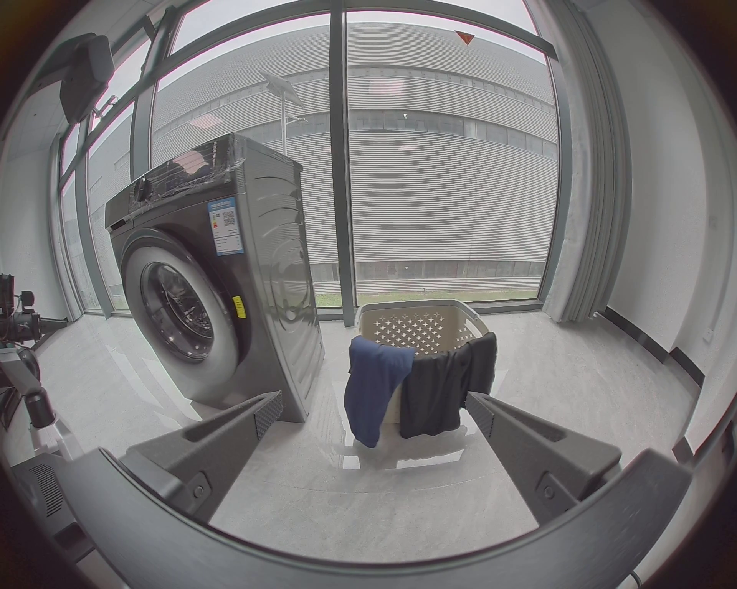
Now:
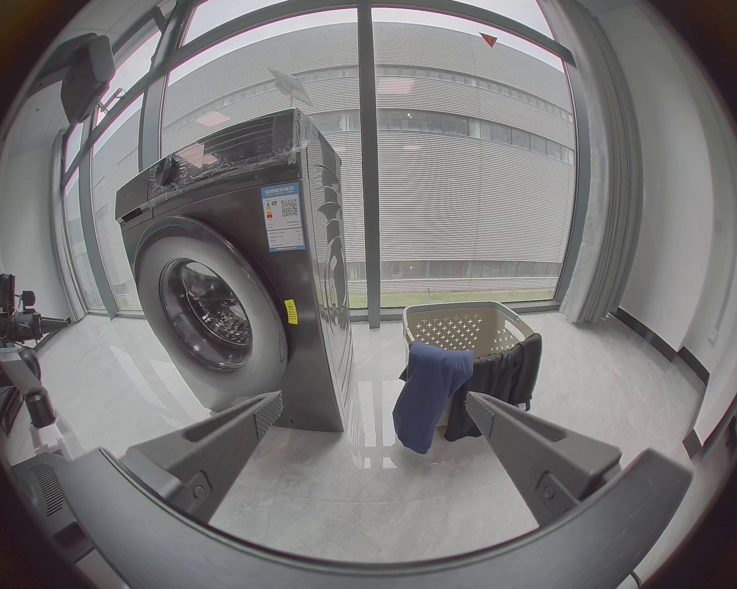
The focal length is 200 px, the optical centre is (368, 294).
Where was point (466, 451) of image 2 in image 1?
[422, 449]
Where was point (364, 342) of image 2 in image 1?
[337, 339]
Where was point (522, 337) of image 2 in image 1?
[479, 336]
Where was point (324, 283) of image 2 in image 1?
[269, 284]
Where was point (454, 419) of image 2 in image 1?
[404, 416]
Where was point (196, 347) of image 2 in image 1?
[171, 338]
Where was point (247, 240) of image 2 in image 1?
[201, 246]
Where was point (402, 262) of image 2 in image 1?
[376, 261]
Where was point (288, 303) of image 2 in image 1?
[236, 299]
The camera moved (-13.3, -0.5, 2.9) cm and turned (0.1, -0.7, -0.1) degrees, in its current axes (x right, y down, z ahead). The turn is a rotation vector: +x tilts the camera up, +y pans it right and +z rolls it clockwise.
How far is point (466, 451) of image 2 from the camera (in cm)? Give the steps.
In image 1: (422, 449)
Lens distortion: too large to triangulate
Estimated depth ≈ 48.5 cm
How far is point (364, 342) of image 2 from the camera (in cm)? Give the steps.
In image 1: (337, 339)
Lens distortion: small
Without the rotation = (337, 339) rotated by (-0.1, 0.7, 0.1) degrees = (339, 339)
Shift in x = 339 - 364 = -25 px
Pixels from centre = 339 - 368 = -29 px
Depth = (focal length * move right - pixels from centre * move ahead) / shift = (200 * (-13.3) - (-29) * 2.9) / (-25) = (-2660 - (-84.1)) / (-25) = -2575.9 / (-25) = 103.0 cm
